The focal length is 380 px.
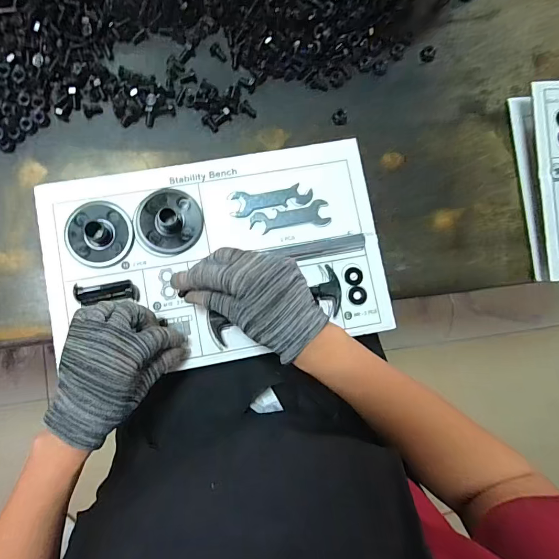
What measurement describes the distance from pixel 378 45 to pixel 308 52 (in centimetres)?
9.2

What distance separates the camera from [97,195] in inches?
15.60

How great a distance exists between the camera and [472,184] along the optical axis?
1.608ft

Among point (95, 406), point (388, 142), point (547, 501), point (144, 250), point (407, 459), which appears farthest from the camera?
point (388, 142)

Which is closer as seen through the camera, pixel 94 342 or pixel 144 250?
pixel 94 342

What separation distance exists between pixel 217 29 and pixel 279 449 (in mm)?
455

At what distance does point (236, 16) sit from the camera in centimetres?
42.8

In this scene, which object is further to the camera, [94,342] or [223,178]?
[223,178]

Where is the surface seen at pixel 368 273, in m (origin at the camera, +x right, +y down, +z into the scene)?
(0.097, -0.008, 0.449)

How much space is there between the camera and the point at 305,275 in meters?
0.437

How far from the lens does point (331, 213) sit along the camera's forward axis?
44.7 cm

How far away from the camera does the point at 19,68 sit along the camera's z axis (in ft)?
1.238

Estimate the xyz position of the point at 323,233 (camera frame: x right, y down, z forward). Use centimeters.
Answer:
(4.6, -5.4, 44.2)

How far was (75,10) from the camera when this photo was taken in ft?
1.270

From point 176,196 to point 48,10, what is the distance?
9.80 inches

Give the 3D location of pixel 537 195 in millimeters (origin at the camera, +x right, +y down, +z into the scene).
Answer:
(287, -98, 473)

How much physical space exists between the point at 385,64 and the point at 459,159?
0.146 metres

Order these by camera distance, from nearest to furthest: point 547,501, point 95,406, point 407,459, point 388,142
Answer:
point 547,501 → point 95,406 → point 407,459 → point 388,142

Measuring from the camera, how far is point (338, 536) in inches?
8.96

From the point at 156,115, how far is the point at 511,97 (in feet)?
1.420

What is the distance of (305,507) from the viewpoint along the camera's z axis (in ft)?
0.808

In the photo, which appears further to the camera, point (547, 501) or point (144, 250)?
point (144, 250)

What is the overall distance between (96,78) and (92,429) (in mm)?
370
